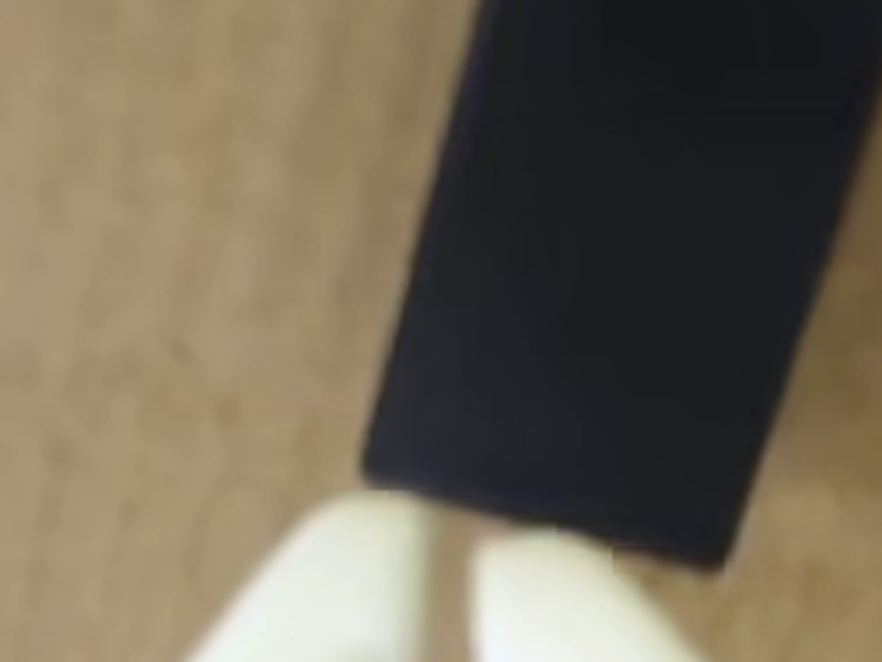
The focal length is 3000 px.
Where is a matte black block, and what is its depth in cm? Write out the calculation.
Pixel: (691, 8)
Edge pixels: (453, 125), (828, 242)
Size in the image = sqrt((828 - 453)**2 + (242 - 125)**2) = 393 px
Actual size ~ 2.0 cm
Distance from the camera = focal length * actual size / size in the image = 3000 * 2.0 / 393 = 15.3 cm
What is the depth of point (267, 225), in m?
0.17
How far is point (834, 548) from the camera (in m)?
0.18
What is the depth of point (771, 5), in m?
0.15
